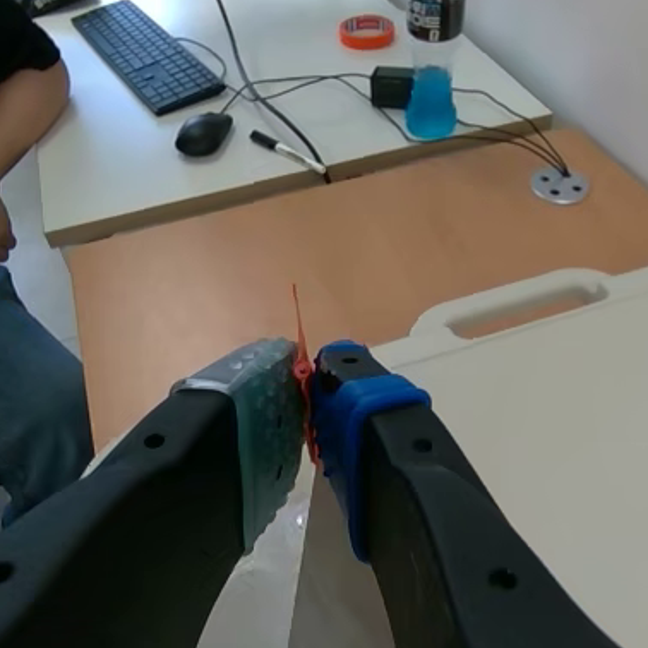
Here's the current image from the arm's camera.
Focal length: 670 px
Operator: Distance of the metal plate at 563,191 relative to the mouse at 204,132? Roughly is fine.
Robot: 48 centimetres.
Operator: How wide must the gripper open to fit around the mouse? Roughly is fine.
Robot: 7 centimetres.
Operator: Between the metal plate and the keyboard, which is at greater depth?
Robot: The keyboard.
